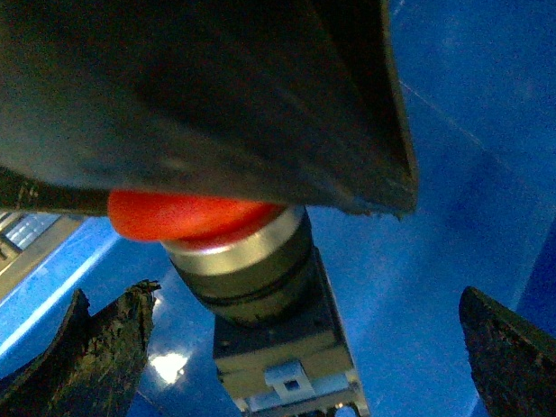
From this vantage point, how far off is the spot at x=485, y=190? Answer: approximately 40.0 cm
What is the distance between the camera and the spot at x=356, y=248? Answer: approximately 35.5 cm
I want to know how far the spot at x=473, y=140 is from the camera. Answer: approximately 40.2 cm
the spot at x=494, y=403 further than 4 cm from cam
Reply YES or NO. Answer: YES
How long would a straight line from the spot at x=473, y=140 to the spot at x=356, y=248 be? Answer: approximately 18.8 cm
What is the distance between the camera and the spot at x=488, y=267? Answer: approximately 38.5 cm
